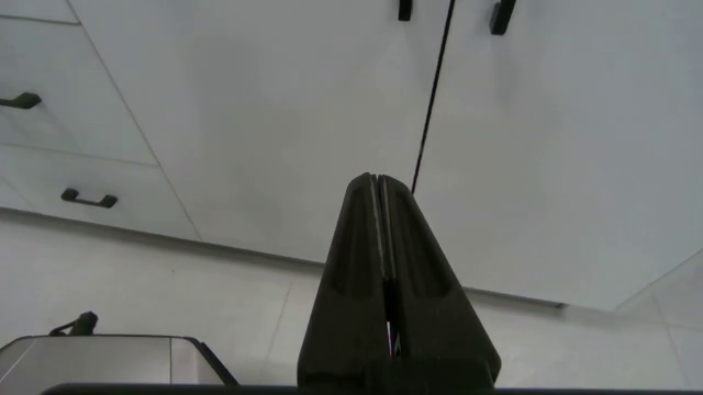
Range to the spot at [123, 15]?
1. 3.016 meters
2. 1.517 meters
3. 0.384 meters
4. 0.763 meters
3

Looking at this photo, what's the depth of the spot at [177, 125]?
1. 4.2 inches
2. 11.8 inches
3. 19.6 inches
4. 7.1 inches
3

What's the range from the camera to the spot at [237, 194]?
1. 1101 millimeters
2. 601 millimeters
2

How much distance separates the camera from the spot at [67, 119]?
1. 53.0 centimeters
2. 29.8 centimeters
1

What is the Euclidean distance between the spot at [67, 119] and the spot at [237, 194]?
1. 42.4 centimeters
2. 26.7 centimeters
2

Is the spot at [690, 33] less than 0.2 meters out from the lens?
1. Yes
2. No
2

